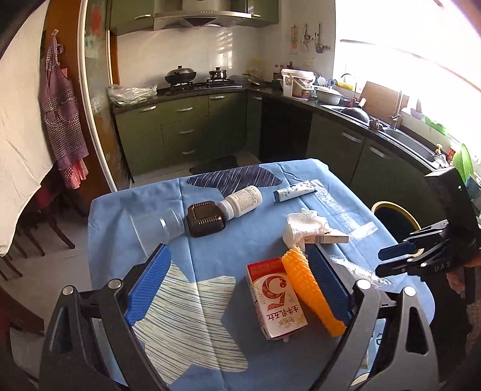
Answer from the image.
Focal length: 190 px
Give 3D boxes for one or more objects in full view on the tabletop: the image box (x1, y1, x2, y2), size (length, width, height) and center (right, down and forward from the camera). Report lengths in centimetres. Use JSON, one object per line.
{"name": "dark brown plastic container", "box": [186, 201, 225, 237], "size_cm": [6.5, 5.7, 2.9], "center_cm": [-6.9, 4.7, 34.6]}
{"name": "white pill bottle", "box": [217, 185, 263, 222], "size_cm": [8.7, 3.4, 4.6], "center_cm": [0.1, 2.2, 36.4]}

